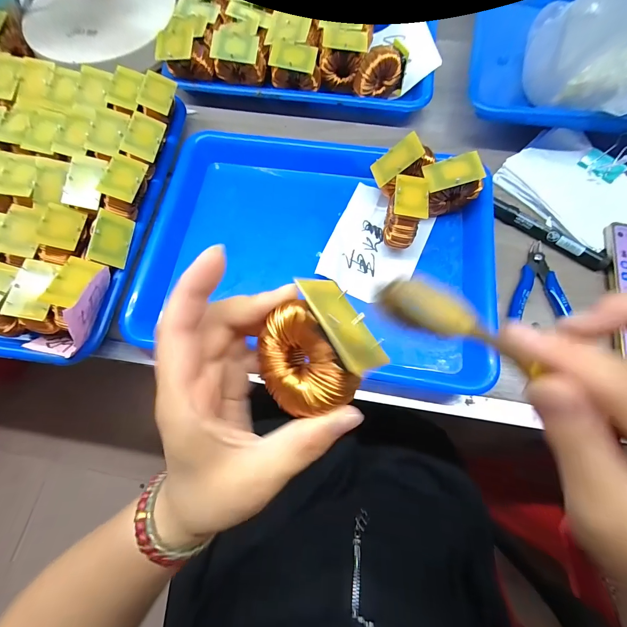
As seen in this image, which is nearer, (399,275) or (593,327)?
(593,327)

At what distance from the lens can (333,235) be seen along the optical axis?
323 mm

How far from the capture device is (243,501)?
0.14m

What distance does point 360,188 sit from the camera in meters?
0.35

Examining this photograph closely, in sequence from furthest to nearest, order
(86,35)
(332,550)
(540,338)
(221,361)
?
(86,35) > (332,550) > (221,361) > (540,338)

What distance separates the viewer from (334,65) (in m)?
0.36

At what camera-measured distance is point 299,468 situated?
5.40 inches

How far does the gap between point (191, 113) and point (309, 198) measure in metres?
0.20

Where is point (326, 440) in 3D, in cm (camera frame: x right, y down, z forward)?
(0.6, 5.7, 13.7)

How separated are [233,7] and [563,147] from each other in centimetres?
41.2

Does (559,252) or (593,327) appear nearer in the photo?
(593,327)

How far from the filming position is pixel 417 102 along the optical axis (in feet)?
1.17

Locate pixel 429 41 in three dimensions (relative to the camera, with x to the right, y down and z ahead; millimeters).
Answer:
(144, -337, 382)

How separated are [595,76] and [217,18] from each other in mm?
411

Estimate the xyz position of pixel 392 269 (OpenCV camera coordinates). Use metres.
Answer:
(0.082, -0.046, 0.316)

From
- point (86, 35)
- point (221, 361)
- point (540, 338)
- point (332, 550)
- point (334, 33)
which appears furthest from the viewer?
point (86, 35)

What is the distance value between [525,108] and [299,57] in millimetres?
261

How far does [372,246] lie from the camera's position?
32.6cm

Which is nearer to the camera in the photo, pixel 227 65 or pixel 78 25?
pixel 227 65

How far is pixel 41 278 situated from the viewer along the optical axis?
0.878ft

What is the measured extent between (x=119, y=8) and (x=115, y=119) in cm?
21.2

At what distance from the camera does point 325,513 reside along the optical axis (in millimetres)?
326

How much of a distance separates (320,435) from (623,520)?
0.354 feet
